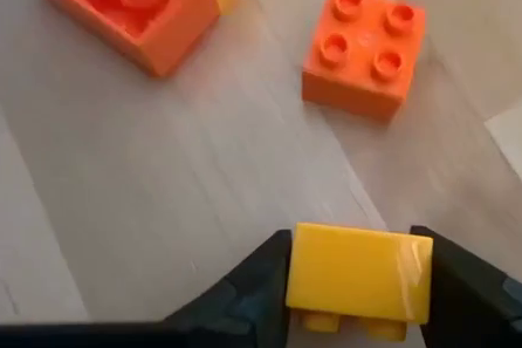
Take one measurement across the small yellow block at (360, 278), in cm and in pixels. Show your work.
Real span: about 2.1 cm
Opposite edges: (355, 321), (366, 230)
Apparent span = sqrt((366 - 355)^2 + (321 - 230)^2) = 92 px
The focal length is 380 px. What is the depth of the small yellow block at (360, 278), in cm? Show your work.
Distance from the camera = focal length * real span / apparent span = 380 * 2.1 / 92 = 8.7 cm
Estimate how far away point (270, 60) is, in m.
0.13
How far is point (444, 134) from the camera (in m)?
0.13
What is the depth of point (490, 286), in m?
0.07
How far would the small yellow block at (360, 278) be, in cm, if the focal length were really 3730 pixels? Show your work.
Distance from the camera = focal length * real span / apparent span = 3730 * 2.1 / 92 = 85.1 cm
